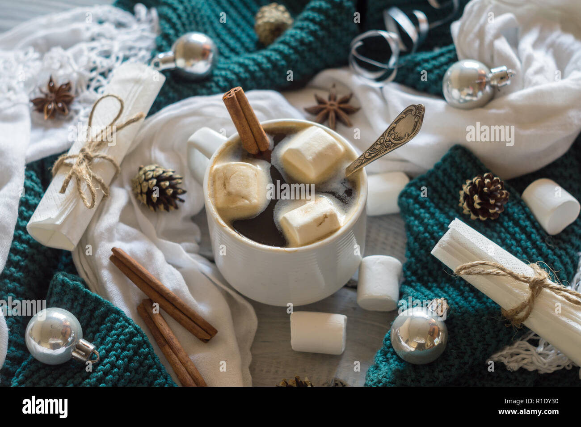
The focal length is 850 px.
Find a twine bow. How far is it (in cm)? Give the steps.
Pixel: (92, 155)
Endpoints: (63, 193), (121, 99)
Span in the image = √((121 - 63)² + (193 - 99)²) = 110 px
Real span ≈ 6.7 cm
Depth = focal length · real span / span in the image = 850 · 6.7 / 110 = 51.8 cm
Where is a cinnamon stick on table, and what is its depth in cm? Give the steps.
Pixel: (162, 296)
Endpoints: (111, 250), (211, 337)
Span in the image = √((211 - 111)² + (337 - 250)²) = 133 px
Real span ≈ 7.9 cm
Depth = focal length · real span / span in the image = 850 · 7.9 / 133 = 50.5 cm
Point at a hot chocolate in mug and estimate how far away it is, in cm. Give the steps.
Pixel: (280, 262)
Endpoints: (187, 155), (336, 290)
Span in the image = √((336 - 187)² + (290 - 155)²) = 201 px
Real span ≈ 11.3 cm
Depth = focal length · real span / span in the image = 850 · 11.3 / 201 = 47.8 cm
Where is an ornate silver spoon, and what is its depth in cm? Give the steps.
Pixel: (391, 137)
Endpoints: (346, 175), (425, 108)
Span in the image = √((425 - 346)² + (175 - 108)²) = 104 px
Real span ≈ 5.7 cm
Depth = focal length · real span / span in the image = 850 · 5.7 / 104 = 46.6 cm
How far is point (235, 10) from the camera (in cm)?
62.5
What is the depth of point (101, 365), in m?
0.475
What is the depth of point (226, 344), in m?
0.504
